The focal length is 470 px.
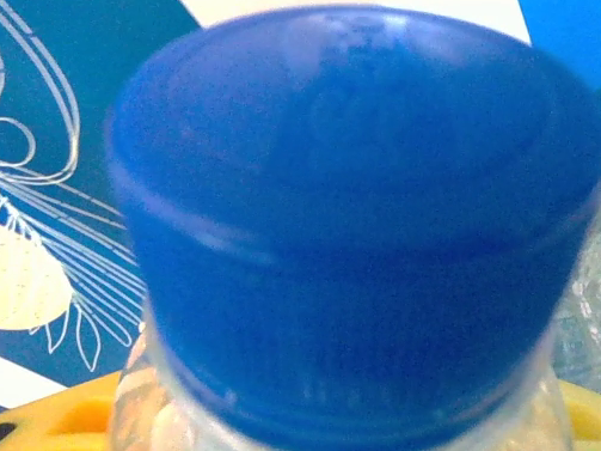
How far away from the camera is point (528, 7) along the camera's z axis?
18.7 centimetres

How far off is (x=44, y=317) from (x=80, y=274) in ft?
0.29

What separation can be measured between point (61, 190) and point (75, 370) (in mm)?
279

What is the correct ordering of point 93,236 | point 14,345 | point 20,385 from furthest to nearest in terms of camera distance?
point 20,385 > point 14,345 > point 93,236

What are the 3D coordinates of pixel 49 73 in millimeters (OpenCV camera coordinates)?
(-124, -75, 234)

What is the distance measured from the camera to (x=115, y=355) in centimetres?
47.1

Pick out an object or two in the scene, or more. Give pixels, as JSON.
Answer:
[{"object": "blue-capped bottle", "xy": [353, 219]}]

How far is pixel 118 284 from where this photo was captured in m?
0.37

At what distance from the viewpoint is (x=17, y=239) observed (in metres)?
0.34

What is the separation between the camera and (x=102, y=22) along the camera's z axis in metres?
0.21

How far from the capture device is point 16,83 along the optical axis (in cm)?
24.0

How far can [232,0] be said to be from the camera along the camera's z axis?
0.20m

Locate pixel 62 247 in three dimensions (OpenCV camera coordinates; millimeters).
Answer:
(-169, 15, 343)

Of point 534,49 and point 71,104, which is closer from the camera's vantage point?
point 534,49

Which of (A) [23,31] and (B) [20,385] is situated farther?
(B) [20,385]

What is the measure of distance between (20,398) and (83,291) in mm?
277

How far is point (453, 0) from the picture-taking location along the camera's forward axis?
18.9cm

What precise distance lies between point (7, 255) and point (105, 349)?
146 mm
